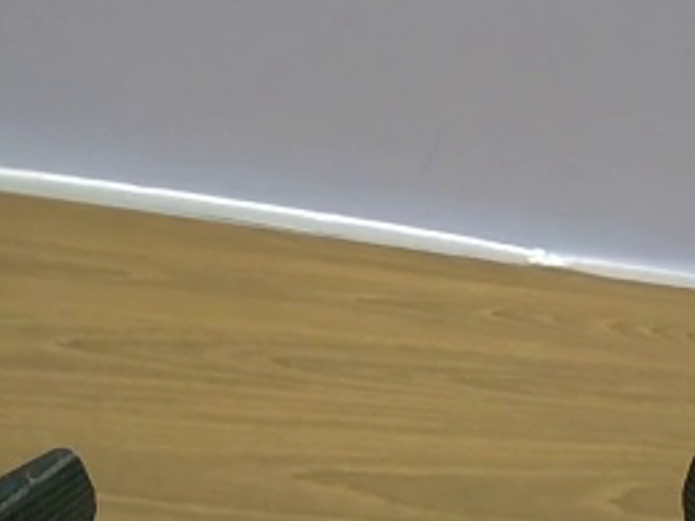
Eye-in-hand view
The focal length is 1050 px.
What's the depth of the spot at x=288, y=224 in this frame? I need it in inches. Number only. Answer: 30.0
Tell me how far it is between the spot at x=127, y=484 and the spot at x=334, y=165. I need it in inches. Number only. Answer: 12.3
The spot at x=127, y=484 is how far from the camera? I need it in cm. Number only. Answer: 53.3
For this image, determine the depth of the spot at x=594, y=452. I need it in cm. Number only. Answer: 63.6
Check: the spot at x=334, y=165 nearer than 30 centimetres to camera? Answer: no
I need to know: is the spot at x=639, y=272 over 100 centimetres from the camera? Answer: no
